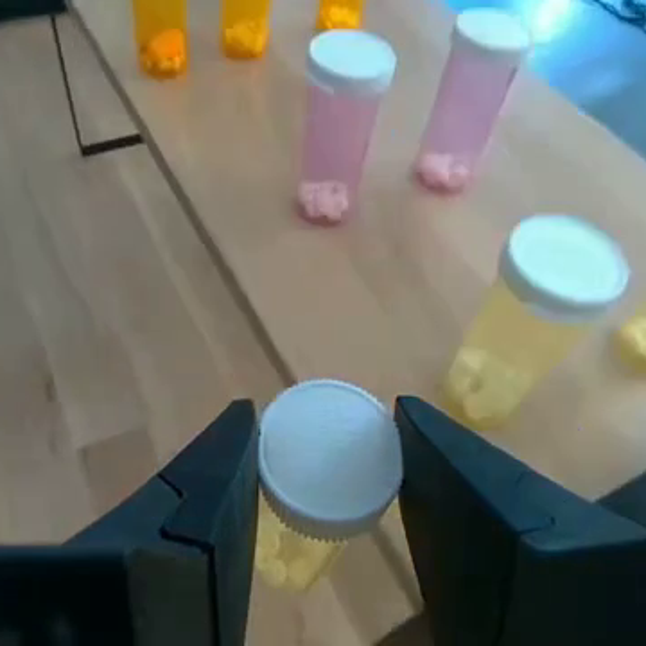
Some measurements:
(1) What does the yellow pill bottle located at <562, 268> measure across?
Options: 4.6 centimeters | 0.7 centimeters | 2.4 centimeters | 1.3 centimeters
Solution: 2.4 centimeters
(2) Pick the nearer of the pink bottle located at <490, 42> and the yellow pill bottle located at <562, 268>.
Options: the pink bottle | the yellow pill bottle
Solution: the yellow pill bottle
(3) Depth estimate for the white cap located at <327, 442>, please.
Options: 64.9 centimeters | 34.2 centimeters | 18.1 centimeters | 9.5 centimeters
Solution: 9.5 centimeters
